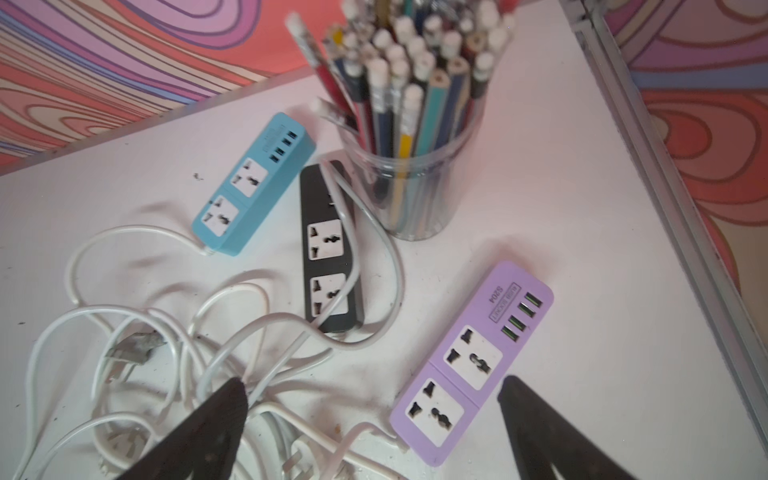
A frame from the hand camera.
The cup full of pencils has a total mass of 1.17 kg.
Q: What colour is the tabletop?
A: White
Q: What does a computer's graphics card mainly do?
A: It processes and renders the images that are shown on the screen.
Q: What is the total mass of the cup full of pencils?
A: The cup full of pencils has a total mass of 1.17 kg.
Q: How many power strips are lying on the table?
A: There are three power strips on the table.
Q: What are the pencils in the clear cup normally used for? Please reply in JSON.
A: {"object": "pencils", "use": "writing and drawing"}
Q: Checking: how far is the black power strip @ <329, 245> from my camera right now? Reply in plain English.
A: The camera sees the black power strip @ <329, 245> at a depth of 0.259 meters.
Q: The blue power strip @ <253, 183> length? Reply in plain English.
A: Measured along its longest side, the blue power strip @ <253, 183> is about 0.161 meters.
